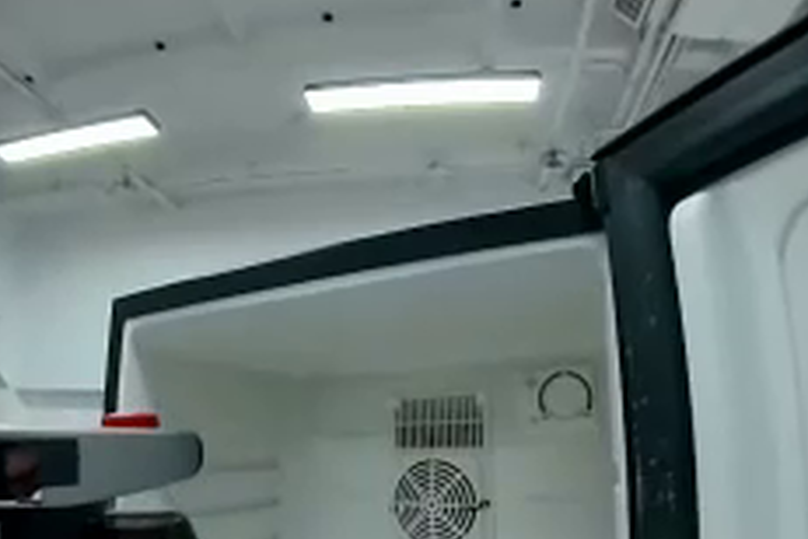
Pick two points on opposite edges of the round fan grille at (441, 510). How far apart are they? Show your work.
Actual span ~ 8.0 cm
Endpoints: (404, 473), (466, 535)
Apparent span = sqrt((466 - 404)**2 + (535 - 473)**2) = 88 px
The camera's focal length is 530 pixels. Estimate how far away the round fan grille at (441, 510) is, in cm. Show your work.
Distance from the camera = focal length * actual span / apparent span = 530 * 8.0 / 88 = 48.2 cm
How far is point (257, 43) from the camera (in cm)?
296.1
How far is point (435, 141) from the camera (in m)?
3.99
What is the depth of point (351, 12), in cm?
275.6
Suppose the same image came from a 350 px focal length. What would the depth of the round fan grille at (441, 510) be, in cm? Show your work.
Distance from the camera = focal length * actual span / apparent span = 350 * 8.0 / 88 = 31.8 cm
